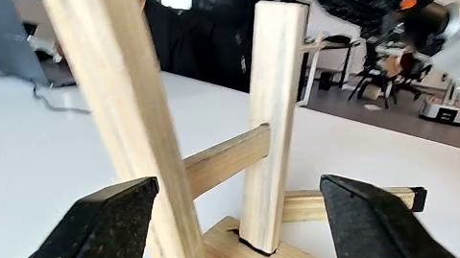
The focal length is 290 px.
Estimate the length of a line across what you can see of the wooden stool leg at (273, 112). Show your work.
Physical size ≈ 20.3 cm
Endpoints: (264, 251), (281, 3)
Size in pixels = sqrt((281 - 264)^2 + (251 - 3)^2) = 249 px
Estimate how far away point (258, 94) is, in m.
0.24
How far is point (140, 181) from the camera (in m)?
0.09
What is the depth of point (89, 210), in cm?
6.9
